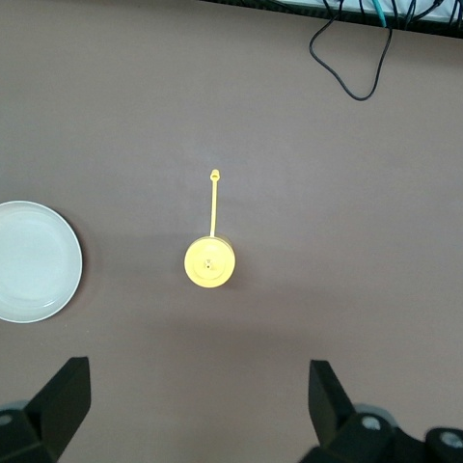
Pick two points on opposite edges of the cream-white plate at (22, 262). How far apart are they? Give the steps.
Physical size ≈ 19.8 cm
Edges: (21, 201), (21, 322)
Size in the image = 322 - 201 = 121 px
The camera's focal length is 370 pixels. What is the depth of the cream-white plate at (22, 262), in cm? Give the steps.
Distance = focal length · physical size / size in the image = 370 · 19.8 / 121 = 60.5 cm
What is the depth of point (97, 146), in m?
0.616
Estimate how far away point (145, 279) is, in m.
0.623
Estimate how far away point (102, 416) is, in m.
0.631
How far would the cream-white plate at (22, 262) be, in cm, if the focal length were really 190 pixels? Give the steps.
Distance = focal length · physical size / size in the image = 190 · 19.8 / 121 = 31.1 cm
